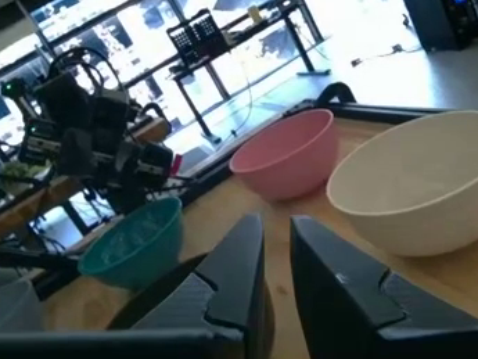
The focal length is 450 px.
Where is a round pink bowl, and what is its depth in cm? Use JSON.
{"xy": [283, 164], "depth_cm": 53.2}
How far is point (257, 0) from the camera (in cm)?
486.4
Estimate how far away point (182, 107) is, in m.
4.781
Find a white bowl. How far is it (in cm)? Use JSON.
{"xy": [419, 187], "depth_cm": 43.7}
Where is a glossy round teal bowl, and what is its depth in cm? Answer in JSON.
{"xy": [129, 257], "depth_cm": 52.2}
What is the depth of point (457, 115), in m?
0.393
